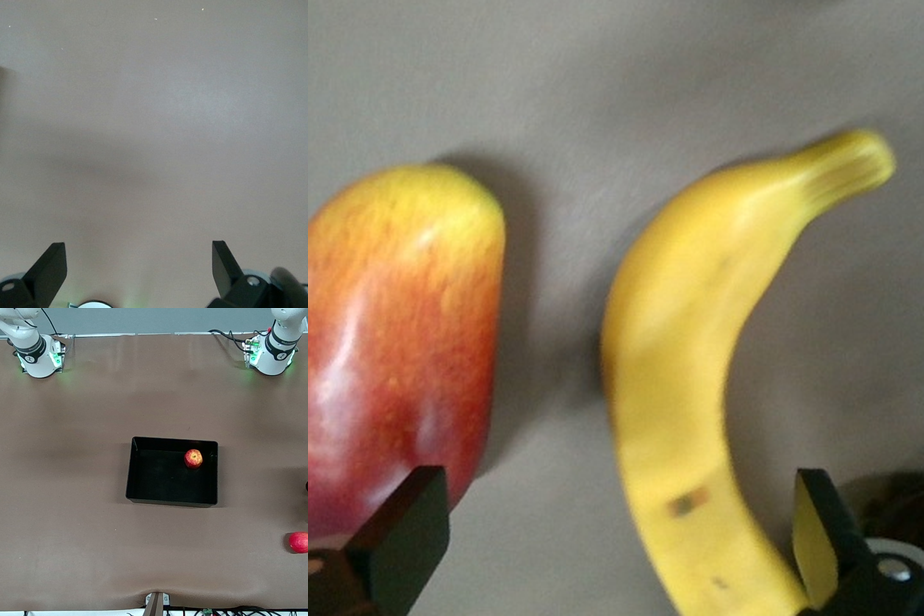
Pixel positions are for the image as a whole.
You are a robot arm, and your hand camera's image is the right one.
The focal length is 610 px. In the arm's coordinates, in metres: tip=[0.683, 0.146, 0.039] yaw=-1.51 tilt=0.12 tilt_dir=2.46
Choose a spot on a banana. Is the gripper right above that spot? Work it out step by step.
Banana: pixel (702, 391)
Going straight down, the gripper lands at: (622, 493)
Gap right in the picture ≈ 0.022 m
Gap up in the picture ≈ 0.029 m
Picture right, in the arm's axes = (cos(yaw), sin(yaw)) = (cos(-1.51), sin(-1.51)) = (0.061, -0.998)
Picture up, in the arm's axes = (-sin(yaw), cos(yaw)) = (0.998, 0.061)
Move = gap right × picture right + gap up × picture up = 0.022 × (0.061, -0.998) + 0.029 × (0.998, 0.061) = (0.030, -0.020) m
Goal = tip + move = (0.683, 0.146) + (0.030, -0.020) = (0.713, 0.126) m
Distance to move = √(0.030² + (-0.020)²) = 0.036 m
Lined up (within 0.02 m)? 0.036 ≥ 0.02, so no
